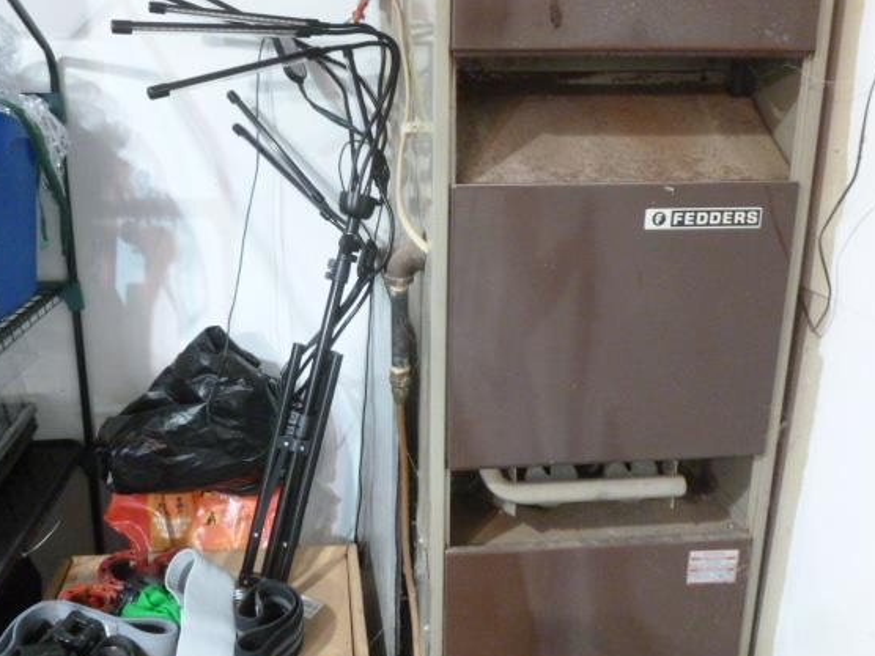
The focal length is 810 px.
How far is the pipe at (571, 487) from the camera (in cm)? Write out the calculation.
Endpoints: (485, 486), (686, 492)
Real size ≈ 28.2 cm
Size in pixels = √((686 − 485)² + (492 − 486)²) = 201 px
Depth = focal length × real size / size in pixels = 810 × 28.2 / 201 = 113.6 cm
